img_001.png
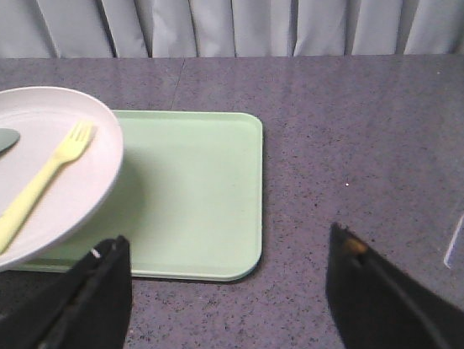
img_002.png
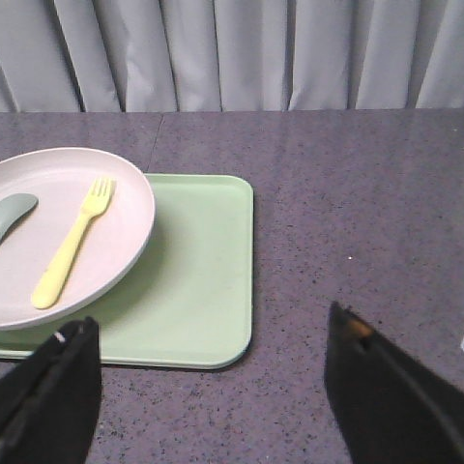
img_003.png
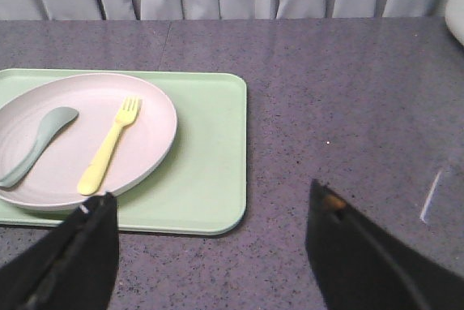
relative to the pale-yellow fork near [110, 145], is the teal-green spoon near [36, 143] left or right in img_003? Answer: left
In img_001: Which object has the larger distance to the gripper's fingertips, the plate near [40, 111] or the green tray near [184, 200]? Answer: plate
